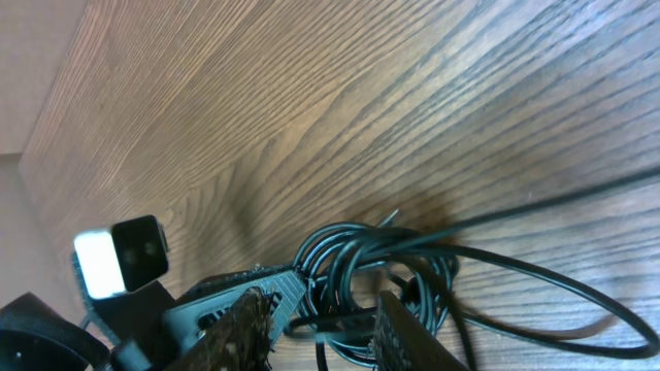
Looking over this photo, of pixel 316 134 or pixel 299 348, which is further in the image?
pixel 299 348

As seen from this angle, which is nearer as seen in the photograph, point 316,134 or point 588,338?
point 588,338

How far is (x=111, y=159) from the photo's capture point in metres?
0.429

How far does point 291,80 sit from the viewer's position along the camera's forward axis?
24.5 centimetres

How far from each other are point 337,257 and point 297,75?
0.133 meters

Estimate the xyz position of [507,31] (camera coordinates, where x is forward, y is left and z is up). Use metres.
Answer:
(0.166, -0.091, 0.076)

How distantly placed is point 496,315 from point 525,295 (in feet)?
0.075

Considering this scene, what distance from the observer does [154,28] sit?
0.319m

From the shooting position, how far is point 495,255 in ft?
0.635

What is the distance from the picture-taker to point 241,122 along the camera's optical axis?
28.3 cm

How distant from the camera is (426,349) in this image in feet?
0.202

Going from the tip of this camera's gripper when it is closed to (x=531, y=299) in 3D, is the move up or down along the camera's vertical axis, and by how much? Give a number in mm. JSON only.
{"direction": "down", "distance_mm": 31}

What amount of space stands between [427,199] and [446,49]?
0.287 ft

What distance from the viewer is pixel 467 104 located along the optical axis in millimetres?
184

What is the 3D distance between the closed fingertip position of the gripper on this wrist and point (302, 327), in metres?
0.116

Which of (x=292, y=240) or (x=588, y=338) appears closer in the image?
(x=588, y=338)

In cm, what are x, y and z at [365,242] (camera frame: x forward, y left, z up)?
(18.4, -2.1, -3.2)

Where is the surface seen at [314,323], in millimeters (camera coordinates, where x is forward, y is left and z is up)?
(192, 7, -80)

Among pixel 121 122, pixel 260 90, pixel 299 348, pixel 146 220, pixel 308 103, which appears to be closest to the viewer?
pixel 146 220

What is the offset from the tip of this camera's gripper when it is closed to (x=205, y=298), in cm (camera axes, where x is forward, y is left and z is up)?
(9.3, 6.8, -3.0)

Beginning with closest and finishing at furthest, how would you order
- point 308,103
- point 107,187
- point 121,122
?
point 308,103 < point 121,122 < point 107,187

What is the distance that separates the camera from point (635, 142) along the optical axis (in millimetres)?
149

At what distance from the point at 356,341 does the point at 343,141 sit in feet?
0.415

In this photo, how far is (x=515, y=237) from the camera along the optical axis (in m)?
0.186

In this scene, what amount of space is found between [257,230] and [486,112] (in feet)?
0.687

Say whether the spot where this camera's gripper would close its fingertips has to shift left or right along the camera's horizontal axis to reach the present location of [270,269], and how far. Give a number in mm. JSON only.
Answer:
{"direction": "left", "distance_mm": 34}

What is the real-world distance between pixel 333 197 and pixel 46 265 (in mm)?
711
